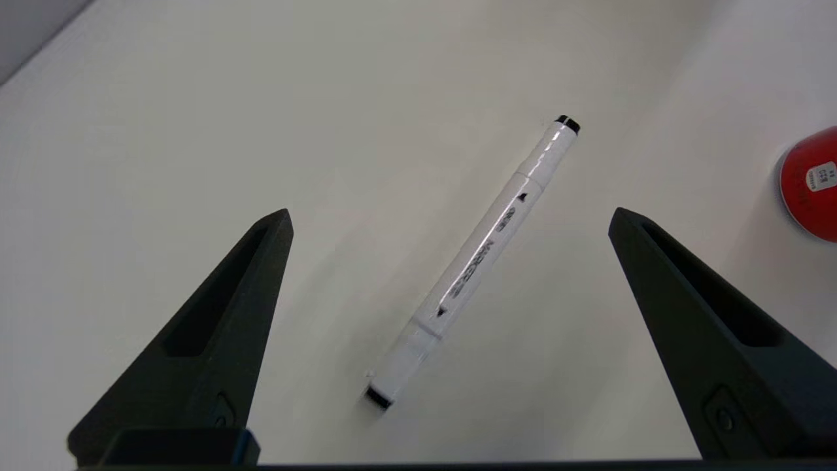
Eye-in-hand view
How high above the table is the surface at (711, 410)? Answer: 11.8 centimetres.
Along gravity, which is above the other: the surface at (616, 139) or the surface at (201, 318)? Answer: The surface at (201, 318).
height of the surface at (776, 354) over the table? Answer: 12.8 centimetres.
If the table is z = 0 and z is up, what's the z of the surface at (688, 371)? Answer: 11.2 centimetres.
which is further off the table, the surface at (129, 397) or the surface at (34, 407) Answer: The surface at (129, 397).
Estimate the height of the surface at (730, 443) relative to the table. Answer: 12.3 centimetres.
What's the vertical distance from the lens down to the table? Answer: 20.0 centimetres.
